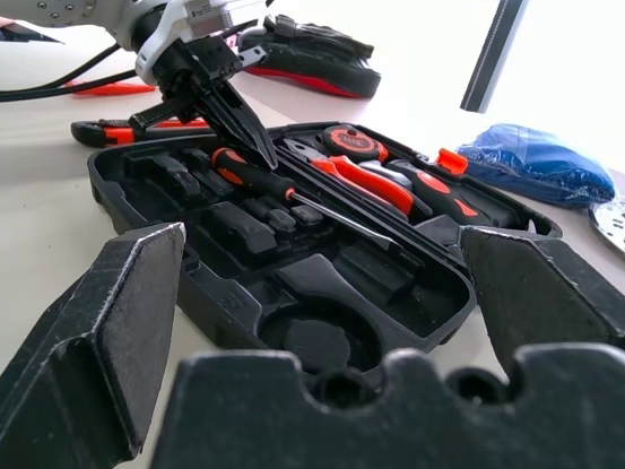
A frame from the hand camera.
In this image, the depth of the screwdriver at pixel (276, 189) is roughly 31 centimetres.
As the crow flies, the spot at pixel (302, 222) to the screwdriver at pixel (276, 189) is 4 centimetres.
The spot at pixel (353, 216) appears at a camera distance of 30 centimetres.
